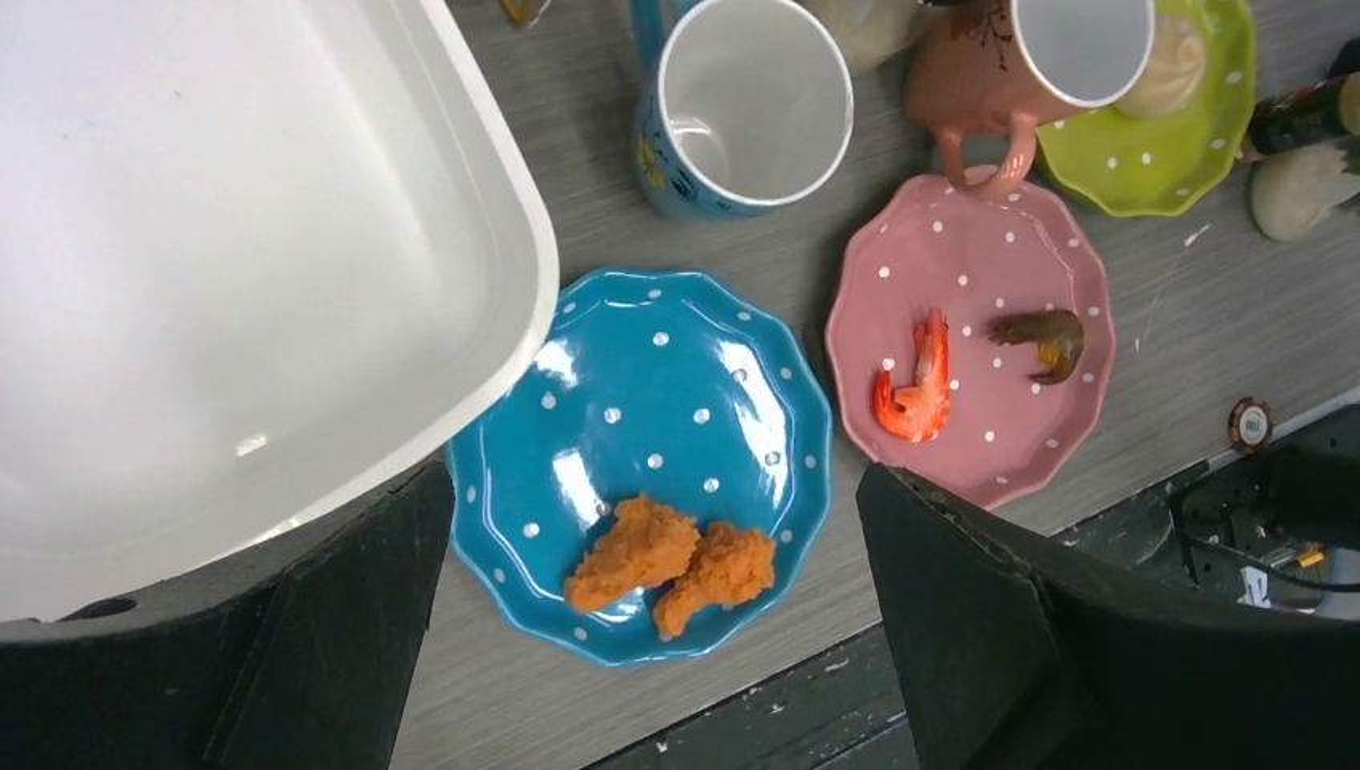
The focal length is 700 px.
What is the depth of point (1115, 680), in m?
0.067
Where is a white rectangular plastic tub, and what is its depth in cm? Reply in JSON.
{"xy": [281, 249], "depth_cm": 30.7}
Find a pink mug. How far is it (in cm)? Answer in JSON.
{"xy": [1022, 63], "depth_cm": 30.1}
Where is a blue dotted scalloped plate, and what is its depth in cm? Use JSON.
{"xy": [667, 405], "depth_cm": 35.7}
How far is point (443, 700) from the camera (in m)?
0.340
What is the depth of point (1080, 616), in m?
0.073
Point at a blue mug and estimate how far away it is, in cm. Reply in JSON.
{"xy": [743, 119], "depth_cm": 33.1}
